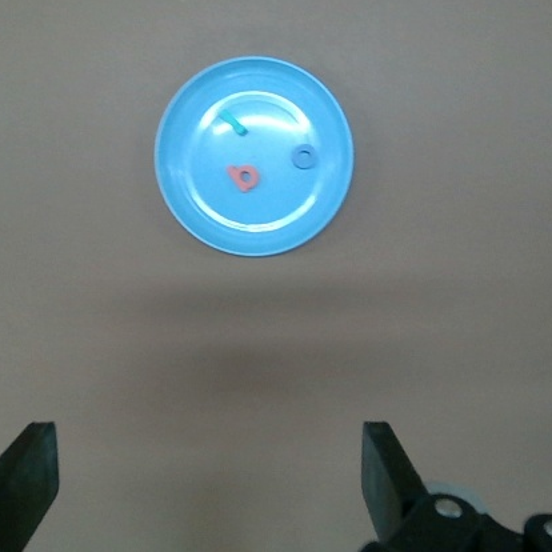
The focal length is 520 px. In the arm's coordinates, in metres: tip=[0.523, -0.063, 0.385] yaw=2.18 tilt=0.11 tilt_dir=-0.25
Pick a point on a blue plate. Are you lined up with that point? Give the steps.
Blue plate: at (199, 212)
Spot straight below the gripper: (263, 240)
Offset right in the image ≈ -0.066 m
Offset up in the image ≈ 0.029 m
Image right, in the arm's axes = (cos(yaw), sin(yaw)) = (cos(2.18), sin(2.18)) = (-0.572, 0.820)
Image up, in the arm's axes = (-sin(yaw), cos(yaw)) = (-0.820, -0.572)
Move = offset right · image right + offset up · image up = -0.066 · (-0.572, 0.820) + 0.029 · (-0.820, -0.572) = (0.014, -0.071) m
Target = tip + move = (0.523, -0.063) + (0.014, -0.071) = (0.537, -0.134) m
Length of the move = √(0.014² + (-0.071)²) = 0.072 m
Lined up (within 0.02 m)? 0.072 ≥ 0.02, so no
